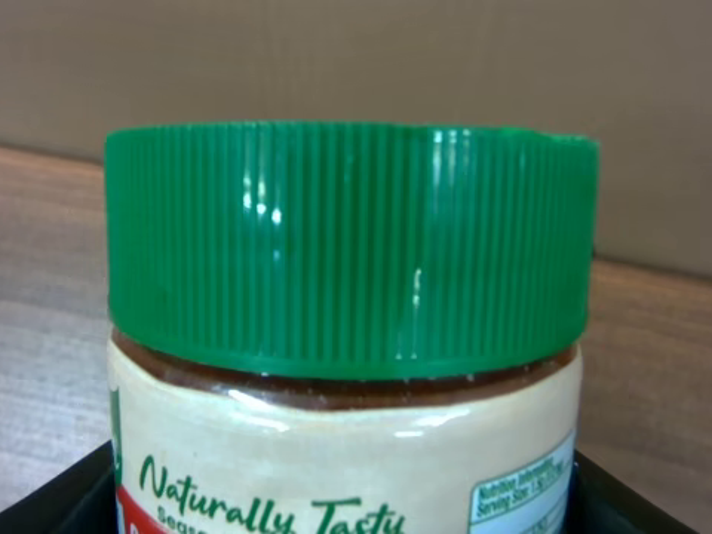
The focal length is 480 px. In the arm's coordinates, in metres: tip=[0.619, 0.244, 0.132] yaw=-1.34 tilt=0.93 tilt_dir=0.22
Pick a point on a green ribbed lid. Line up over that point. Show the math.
Green ribbed lid: pixel (338, 251)
Spot straight below the gripper: (338, 441)
Offset right in the image ~ -0.001 m
Offset up in the image ~ 0.012 m
Image right, in the arm's axes = (cos(yaw), sin(yaw)) = (cos(-1.34), sin(-1.34)) = (0.229, -0.973)
Image up, in the arm's axes = (-sin(yaw), cos(yaw)) = (0.973, 0.229)
Move = offset right * image right + offset up * image up = -0.001 * (0.229, -0.973) + 0.012 * (0.973, 0.229) = (0.011, 0.004) m
Target = tip + move = (0.619, 0.244) + (0.011, 0.004) = (0.630, 0.248) m
Distance to move = sqrt(0.011**2 + 0.004**2) = 0.012 m
Lined up before the move (within 0.02 m)? 0.012 < 0.02, so yes
